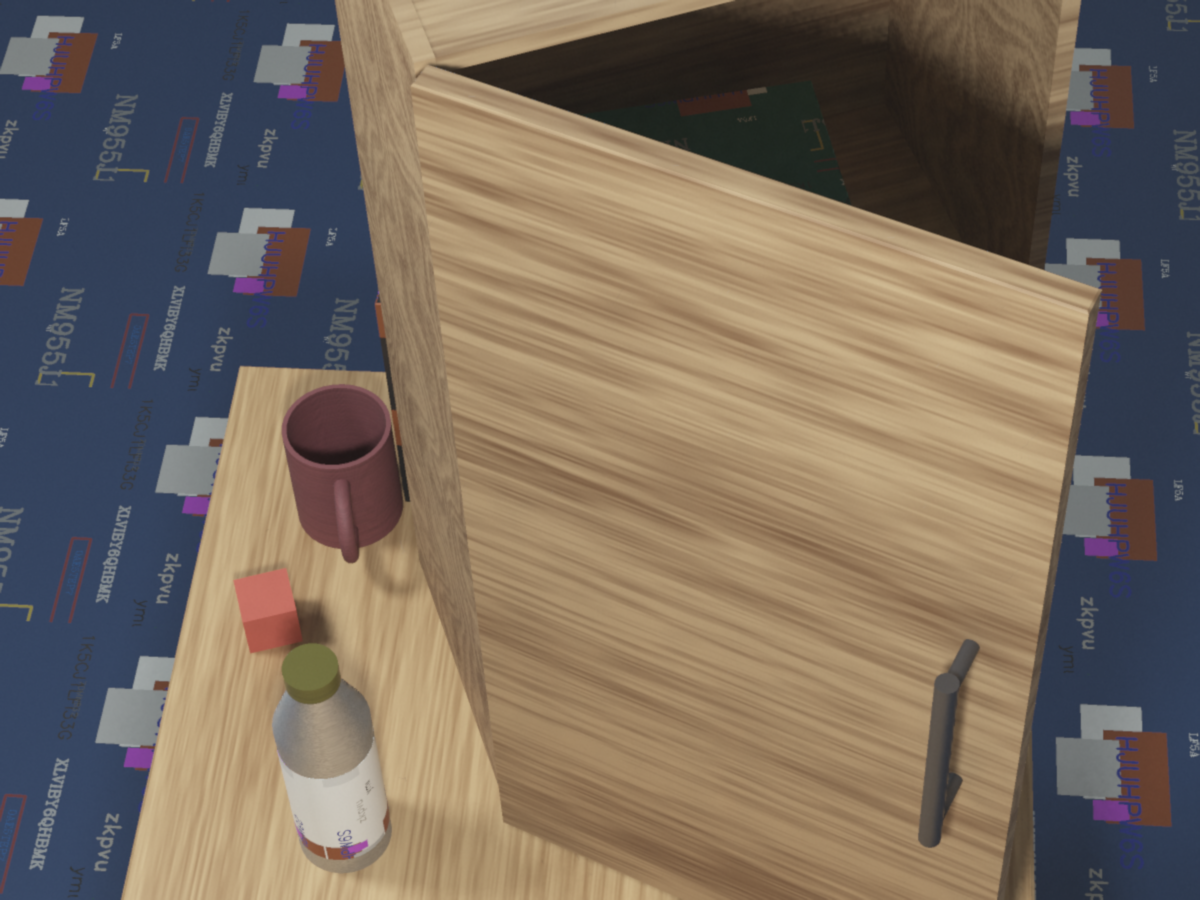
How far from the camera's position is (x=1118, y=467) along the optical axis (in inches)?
101.56

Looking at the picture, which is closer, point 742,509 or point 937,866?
point 742,509

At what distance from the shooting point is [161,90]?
9.705ft

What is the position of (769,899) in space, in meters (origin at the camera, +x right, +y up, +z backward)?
(0.092, -0.244, -1.457)

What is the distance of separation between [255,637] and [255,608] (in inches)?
0.78

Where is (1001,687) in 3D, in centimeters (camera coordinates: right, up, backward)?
(18.0, -10.7, -120.6)

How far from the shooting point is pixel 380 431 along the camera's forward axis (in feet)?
5.465

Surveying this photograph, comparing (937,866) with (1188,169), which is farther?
(1188,169)

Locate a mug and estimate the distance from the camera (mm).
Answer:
[348, 490], 1613 mm

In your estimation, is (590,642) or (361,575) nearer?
(590,642)

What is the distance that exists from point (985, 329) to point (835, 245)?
0.066m

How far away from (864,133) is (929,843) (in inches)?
16.22

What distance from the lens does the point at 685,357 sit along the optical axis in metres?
1.138

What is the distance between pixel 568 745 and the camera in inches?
56.60

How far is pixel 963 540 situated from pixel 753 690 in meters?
0.202

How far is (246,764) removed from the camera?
62.05 inches

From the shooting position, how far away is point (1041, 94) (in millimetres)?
1247

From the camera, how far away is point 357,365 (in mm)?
2697
